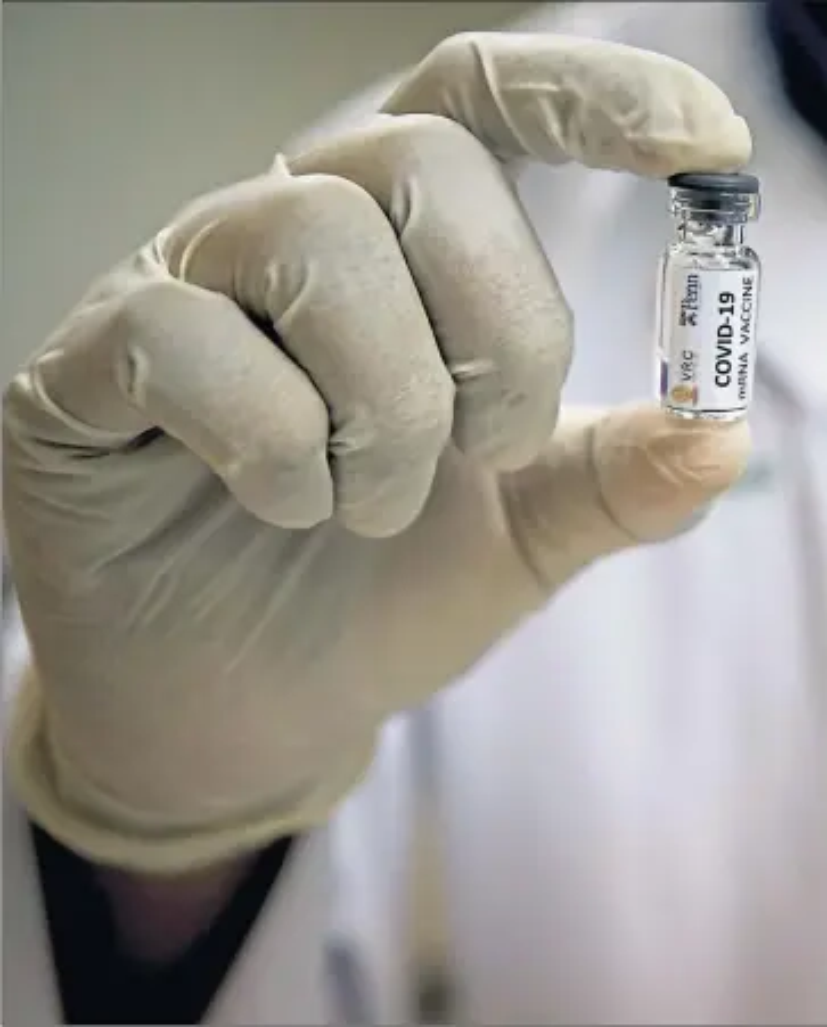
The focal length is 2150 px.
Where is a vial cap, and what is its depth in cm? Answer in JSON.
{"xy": [716, 183], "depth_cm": 31.3}
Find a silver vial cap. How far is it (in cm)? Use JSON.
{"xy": [716, 194], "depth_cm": 31.3}
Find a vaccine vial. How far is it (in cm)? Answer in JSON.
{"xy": [709, 299], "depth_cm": 31.9}
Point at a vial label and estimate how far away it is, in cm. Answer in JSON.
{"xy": [709, 340], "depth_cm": 32.1}
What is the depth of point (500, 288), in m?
0.33
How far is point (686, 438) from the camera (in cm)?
34.9
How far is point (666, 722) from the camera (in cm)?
44.5
